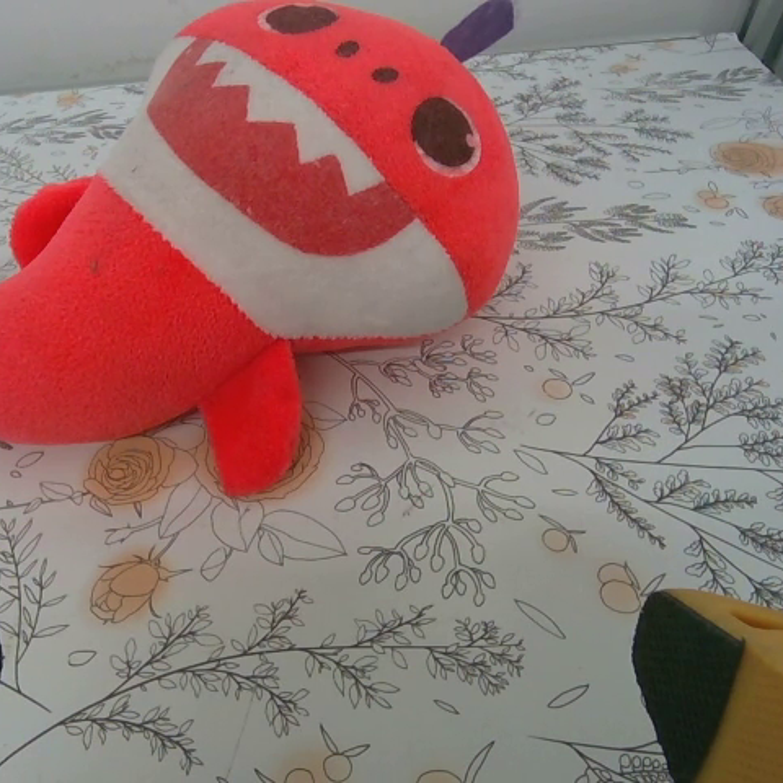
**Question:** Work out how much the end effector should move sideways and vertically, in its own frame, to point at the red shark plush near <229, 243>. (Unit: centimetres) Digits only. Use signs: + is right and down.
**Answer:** -2, -3

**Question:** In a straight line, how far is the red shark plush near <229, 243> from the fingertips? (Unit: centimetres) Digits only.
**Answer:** 10

